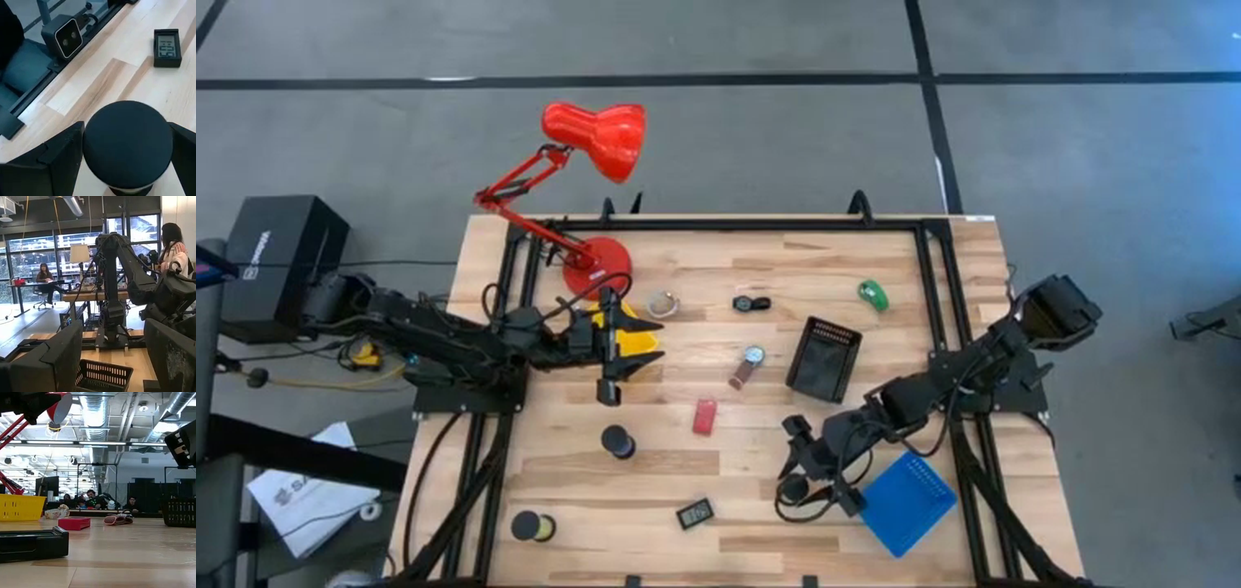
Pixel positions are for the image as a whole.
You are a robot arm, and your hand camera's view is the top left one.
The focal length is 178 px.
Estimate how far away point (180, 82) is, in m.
0.223
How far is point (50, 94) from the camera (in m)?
0.238
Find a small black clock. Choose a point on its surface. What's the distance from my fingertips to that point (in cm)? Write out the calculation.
Where the fingertips would meet: pixel (125, 128), depth: about 10.9 cm
Small black clock: pixel (167, 47), depth: about 24.3 cm
Ahead = object depth - fingertip depth = 24.3 - 10.9 = 13.4 cm
Right of the fingertips: about 7.1 cm
Down from the fingertips: about -8.8 cm
Distance = sqrt(ahead^2 + right^2 + down^2) = sqrt(13.4^2 + 7.1^2 + (-8.8)^2) = 17.5 cm
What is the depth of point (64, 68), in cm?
26.2
